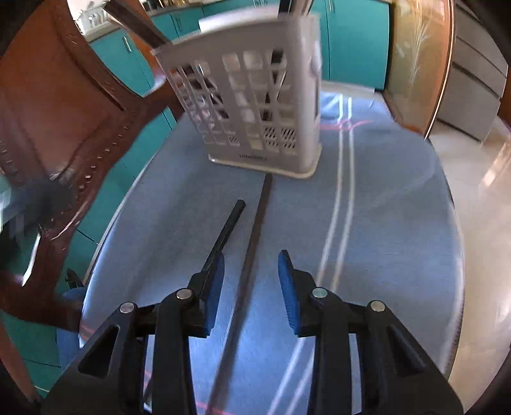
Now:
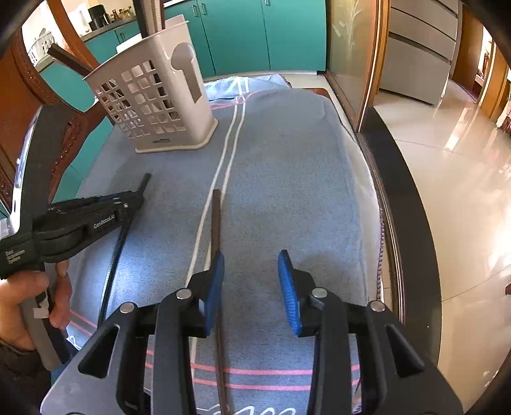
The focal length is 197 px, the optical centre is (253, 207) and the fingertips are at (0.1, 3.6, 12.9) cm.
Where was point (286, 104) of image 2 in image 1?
[400, 147]
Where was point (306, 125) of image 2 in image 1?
[420, 179]
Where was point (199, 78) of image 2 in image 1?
[320, 90]
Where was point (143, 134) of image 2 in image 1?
[229, 143]
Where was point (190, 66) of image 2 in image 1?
[318, 73]
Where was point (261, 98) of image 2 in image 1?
[375, 132]
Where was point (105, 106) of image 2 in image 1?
[179, 94]
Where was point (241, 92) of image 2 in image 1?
[343, 114]
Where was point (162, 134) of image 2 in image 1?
[259, 151]
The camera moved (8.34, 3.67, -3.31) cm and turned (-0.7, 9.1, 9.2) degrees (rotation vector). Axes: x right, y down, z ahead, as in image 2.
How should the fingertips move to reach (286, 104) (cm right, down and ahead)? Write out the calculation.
Match in image 1: (400, 147)
Lens distortion: too large to triangulate
Depth ≈ 22.8 cm
Right of the camera ≈ 4.3 cm
Down from the camera ≈ -13.4 cm
From the fingertips = (right, down, depth) − fingertips = (4.3, -13.4, 22.8) − (0.1, 3.6, 12.9) = (4.2, -17.0, 9.9) cm
Between the fingers? no
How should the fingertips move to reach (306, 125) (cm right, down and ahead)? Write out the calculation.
Match in image 1: (420, 179)
Lens distortion: too large to triangulate
Depth ≈ 20.7 cm
Right of the camera ≈ 6.1 cm
Down from the camera ≈ -9.5 cm
From the fingertips = (right, down, depth) − fingertips = (6.1, -9.5, 20.7) − (0.1, 3.6, 12.9) = (6.0, -13.1, 7.8) cm
Between the fingers? no
